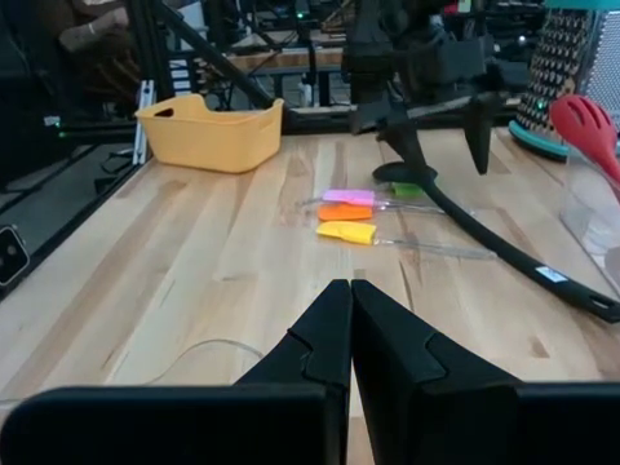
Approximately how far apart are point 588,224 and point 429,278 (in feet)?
0.619

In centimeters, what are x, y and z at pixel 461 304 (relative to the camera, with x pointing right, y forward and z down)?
(12.2, 33.4, 5.8)

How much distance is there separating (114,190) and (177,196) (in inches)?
3.91

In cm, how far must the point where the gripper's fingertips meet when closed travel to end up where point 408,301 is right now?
24.5

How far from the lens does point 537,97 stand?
58.1 centimetres

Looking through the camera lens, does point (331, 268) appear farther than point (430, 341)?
Yes

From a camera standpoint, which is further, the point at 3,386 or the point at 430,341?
the point at 3,386

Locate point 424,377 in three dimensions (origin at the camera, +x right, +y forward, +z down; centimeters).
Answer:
(1.7, 6.0, 2.1)

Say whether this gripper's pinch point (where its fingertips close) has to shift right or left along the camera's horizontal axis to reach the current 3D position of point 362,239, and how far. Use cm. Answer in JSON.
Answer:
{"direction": "right", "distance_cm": 3.9}

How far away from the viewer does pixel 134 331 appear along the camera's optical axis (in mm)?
337

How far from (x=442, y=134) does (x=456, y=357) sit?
673mm

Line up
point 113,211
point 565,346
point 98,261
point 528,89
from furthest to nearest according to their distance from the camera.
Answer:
point 528,89
point 113,211
point 98,261
point 565,346

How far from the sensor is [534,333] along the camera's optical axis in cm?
30.0

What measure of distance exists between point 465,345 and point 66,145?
2.619 ft

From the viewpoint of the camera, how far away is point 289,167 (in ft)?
2.001

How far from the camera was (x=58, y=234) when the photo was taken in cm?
48.0

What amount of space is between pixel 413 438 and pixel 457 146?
0.636 m

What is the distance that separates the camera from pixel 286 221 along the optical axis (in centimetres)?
47.1

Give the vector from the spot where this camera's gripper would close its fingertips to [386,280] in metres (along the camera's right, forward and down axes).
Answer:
(0.054, 0.258, 0.024)

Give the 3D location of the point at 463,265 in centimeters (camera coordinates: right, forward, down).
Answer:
(13.9, 37.8, 3.0)

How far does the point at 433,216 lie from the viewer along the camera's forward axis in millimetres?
458

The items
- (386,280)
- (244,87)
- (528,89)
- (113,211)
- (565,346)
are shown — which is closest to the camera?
(565,346)

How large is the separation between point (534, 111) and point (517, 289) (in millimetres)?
363

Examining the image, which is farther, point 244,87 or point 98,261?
point 244,87

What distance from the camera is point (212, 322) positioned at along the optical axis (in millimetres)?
339

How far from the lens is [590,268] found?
0.361 meters

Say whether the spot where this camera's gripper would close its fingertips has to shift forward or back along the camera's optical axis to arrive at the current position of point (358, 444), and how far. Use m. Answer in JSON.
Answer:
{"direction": "forward", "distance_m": 0.131}
